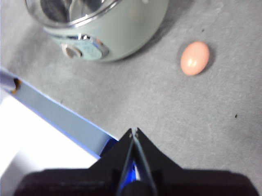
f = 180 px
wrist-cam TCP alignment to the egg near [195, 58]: Right 100 mm and up 23 mm
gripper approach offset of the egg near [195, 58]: 188 mm
